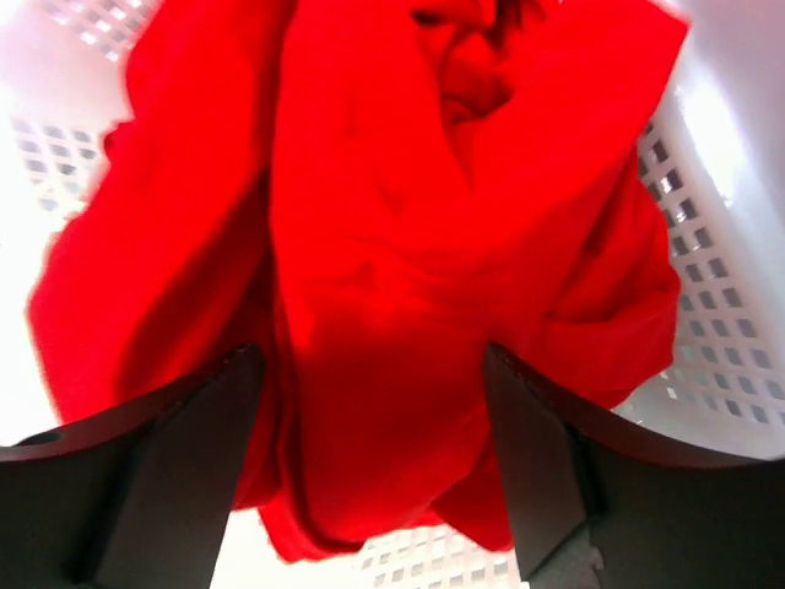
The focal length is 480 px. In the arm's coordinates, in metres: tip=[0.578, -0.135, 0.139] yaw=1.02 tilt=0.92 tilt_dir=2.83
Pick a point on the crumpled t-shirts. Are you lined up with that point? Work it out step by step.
Crumpled t-shirts: pixel (380, 270)
Where the gripper would land if it went straight down: (372, 355)
Gap right in the picture ≈ 0.007 m
Gap up in the picture ≈ 0.025 m
Picture right, in the arm's axes = (cos(yaw), sin(yaw)) = (cos(1.02), sin(1.02)) = (0.523, 0.852)
Picture up, in the arm's axes = (-sin(yaw), cos(yaw)) = (-0.852, 0.523)
Move = gap right * picture right + gap up * picture up = 0.007 * (0.523, 0.852) + 0.025 * (-0.852, 0.523) = (-0.018, 0.019) m
Goal = tip + move = (0.578, -0.135) + (-0.018, 0.019) = (0.560, -0.116) m
Distance to move = sqrt((-0.018)^2 + 0.019^2) = 0.026 m
Lined up (within 0.02 m)? 0.026 >= 0.02, so no
